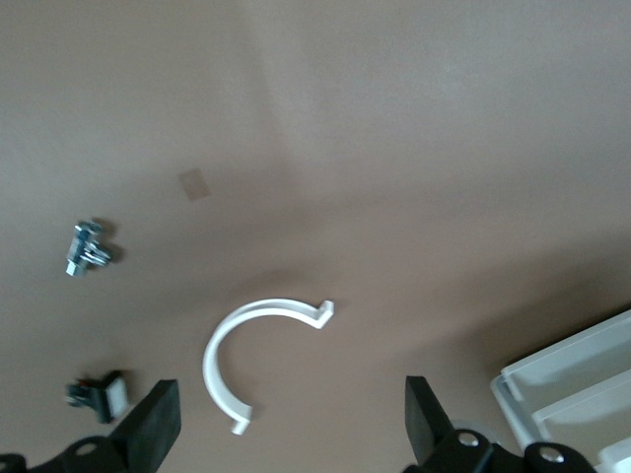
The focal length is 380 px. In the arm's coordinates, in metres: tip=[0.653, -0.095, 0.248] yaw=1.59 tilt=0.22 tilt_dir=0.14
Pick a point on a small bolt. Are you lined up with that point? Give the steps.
Small bolt: at (87, 248)
Spot straight below the gripper: (301, 227)
Offset right in the picture ≈ -0.220 m
Offset up in the picture ≈ -0.011 m
Picture right, in the arm's axes = (cos(yaw), sin(yaw)) = (cos(1.59), sin(1.59)) = (-0.019, 1.000)
Picture up, in the arm's axes = (-sin(yaw), cos(yaw)) = (-1.000, -0.019)
Move = offset right · picture right + offset up · picture up = -0.220 · (-0.019, 1.000) + (-0.011) · (-1.000, -0.019) = (0.015, -0.220) m
New position = tip + move = (0.653, -0.095) + (0.015, -0.220) = (0.668, -0.315) m
Length of the move = √(0.015² + (-0.220)²) = 0.221 m
Lined up (within 0.02 m)? 0.221 ≥ 0.02, so no
